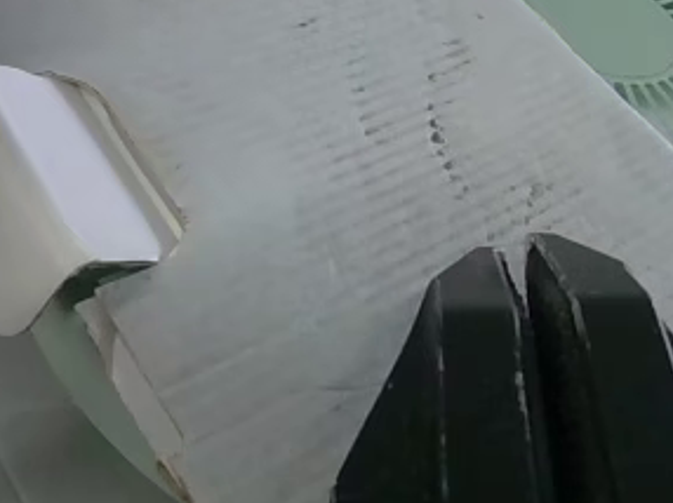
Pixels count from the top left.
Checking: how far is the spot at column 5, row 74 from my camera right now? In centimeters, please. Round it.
11cm
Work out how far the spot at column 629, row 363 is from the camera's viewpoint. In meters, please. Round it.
0.07m
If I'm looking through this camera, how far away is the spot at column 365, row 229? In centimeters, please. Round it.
11cm
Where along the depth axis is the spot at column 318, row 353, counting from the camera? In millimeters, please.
100mm
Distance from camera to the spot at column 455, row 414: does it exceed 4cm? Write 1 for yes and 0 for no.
1
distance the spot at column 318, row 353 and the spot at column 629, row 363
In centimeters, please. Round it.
4cm
